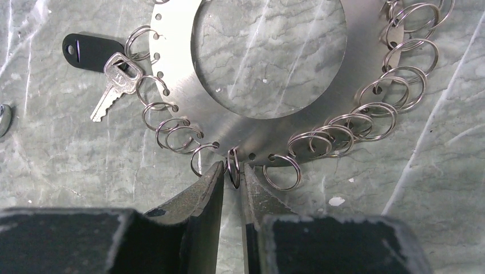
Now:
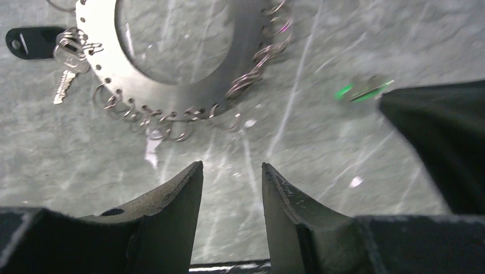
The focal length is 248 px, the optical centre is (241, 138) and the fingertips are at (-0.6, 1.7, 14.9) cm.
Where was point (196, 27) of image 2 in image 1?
[278, 71]
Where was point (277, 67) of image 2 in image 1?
[387, 130]
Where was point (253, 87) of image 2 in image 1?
[347, 154]
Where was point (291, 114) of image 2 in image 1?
[400, 198]
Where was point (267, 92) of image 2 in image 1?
[367, 164]
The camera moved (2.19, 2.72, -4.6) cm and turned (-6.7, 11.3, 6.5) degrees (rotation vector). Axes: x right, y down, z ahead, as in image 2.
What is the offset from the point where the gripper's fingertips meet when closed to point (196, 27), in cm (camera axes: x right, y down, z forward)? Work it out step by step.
In image 1: (278, 71)
Lens distortion: small
With the camera's turn undone = (278, 71) rotated by (6.7, -11.3, -6.5) degrees = (220, 38)
Disparity in x = 220 - 196 = 24 px
Pixels from centre = 220 - 241 = -21 px
Depth = (focal length * move right - pixels from centre * move ahead) / disparity = (248 * 2.19 - (-21) * (-4.6)) / 24 = (543.12 - 96.6) / 24 = 446.52 / 24 = 18.6 cm
Right of the camera = (x - centre x) * depth / focal length = (196 - 241) * 18.6 / 248 = -3.4 cm
Down from the camera = (y - centre y) * depth / focal length = (27 - 138) * 18.6 / 248 = -8.3 cm
From the fingertips = (right, down, depth) - fingertips = (-3.4, -8.3, 18.6) - (-0.6, 1.7, 14.9) = (-2.8, -10.0, 3.7) cm
Is that point where the fingertips would close? no
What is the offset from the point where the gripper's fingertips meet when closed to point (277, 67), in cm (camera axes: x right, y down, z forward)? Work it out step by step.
In image 1: (387, 130)
Lens distortion: small
With the camera's turn undone = (387, 130) rotated by (6.7, -11.3, -6.5) degrees = (326, 90)
Disparity in x = 326 - 277 = 49 px
Pixels from centre = 326 - 241 = 85 px
Depth = (focal length * move right - pixels from centre * move ahead) / disparity = (248 * 2.19 - 85 * (-4.6)) / 49 = (543.12 - (-391)) / 49 = 934.12 / 49 = 19.1 cm
Right of the camera = (x - centre x) * depth / focal length = (277 - 241) * 19.1 / 248 = 2.8 cm
Down from the camera = (y - centre y) * depth / focal length = (67 - 138) * 19.1 / 248 = -5.5 cm
From the fingertips = (right, down, depth) - fingertips = (2.8, -5.5, 19.1) - (-0.6, 1.7, 14.9) = (3.4, -7.2, 4.2) cm
Is that point where the fingertips would close? no
